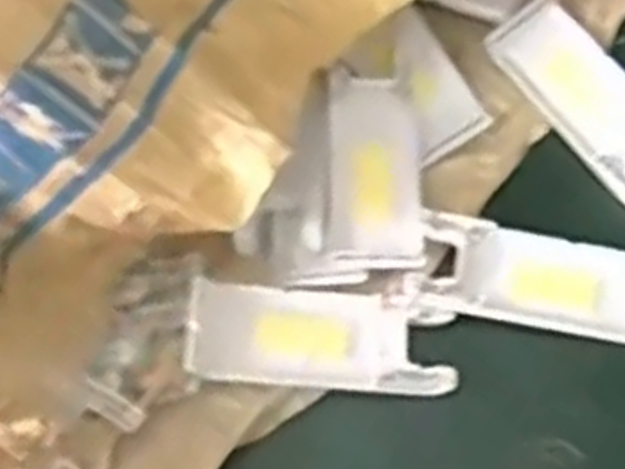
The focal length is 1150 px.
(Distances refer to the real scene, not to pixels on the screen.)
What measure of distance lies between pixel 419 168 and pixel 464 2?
0.087 metres

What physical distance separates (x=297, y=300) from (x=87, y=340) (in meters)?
0.083

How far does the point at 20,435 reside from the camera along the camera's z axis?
40.2cm

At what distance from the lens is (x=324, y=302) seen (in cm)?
46.7

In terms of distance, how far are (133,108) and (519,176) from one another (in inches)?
7.05

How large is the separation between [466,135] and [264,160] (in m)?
0.119

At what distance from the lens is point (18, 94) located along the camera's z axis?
0.388 meters

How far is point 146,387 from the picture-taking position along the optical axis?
45.3 centimetres

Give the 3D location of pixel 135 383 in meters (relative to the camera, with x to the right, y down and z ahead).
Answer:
(-0.067, 0.057, 0.452)

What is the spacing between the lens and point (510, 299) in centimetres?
46.2

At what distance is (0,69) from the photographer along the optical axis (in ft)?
1.296

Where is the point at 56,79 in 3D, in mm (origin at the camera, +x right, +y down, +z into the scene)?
(-84, -51, 395)

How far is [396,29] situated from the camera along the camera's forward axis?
0.510m

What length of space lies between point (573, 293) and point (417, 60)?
12.5 cm

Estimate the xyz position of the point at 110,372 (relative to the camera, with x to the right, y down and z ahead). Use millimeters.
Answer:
(-77, 53, 456)

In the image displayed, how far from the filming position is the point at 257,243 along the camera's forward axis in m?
0.491

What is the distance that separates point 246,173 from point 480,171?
0.127 m

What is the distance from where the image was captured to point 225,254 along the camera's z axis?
493mm
